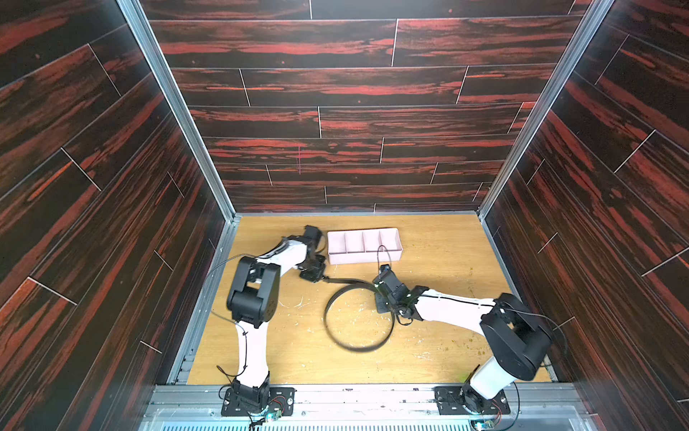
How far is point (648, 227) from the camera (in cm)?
57.4
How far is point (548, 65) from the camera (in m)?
0.793
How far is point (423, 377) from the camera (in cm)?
79.9
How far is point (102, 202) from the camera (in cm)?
60.5
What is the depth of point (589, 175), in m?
0.710
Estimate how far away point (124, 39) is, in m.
0.705
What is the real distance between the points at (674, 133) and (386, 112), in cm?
65.8
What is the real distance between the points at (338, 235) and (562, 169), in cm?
78.0
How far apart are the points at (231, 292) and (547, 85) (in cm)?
109.4
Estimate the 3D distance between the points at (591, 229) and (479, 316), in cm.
49.3
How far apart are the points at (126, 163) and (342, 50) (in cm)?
65.0
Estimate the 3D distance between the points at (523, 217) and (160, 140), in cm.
124.9
